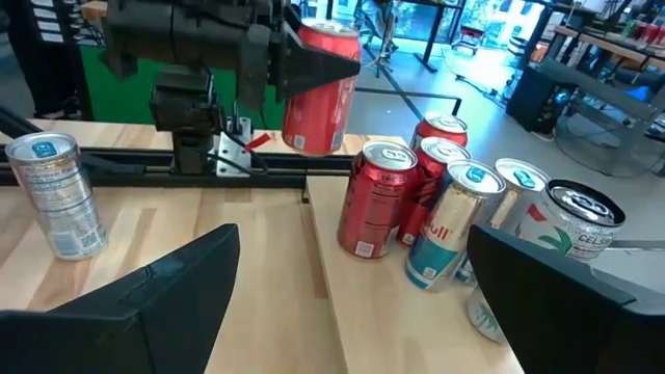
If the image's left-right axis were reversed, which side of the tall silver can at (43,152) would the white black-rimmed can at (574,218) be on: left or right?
left
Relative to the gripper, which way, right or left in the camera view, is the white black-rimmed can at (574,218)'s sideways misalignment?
right
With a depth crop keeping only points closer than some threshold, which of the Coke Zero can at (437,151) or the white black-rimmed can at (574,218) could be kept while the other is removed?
the white black-rimmed can
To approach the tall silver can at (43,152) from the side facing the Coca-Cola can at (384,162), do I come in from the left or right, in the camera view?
right
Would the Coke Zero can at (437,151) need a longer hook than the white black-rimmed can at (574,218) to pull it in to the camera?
yes
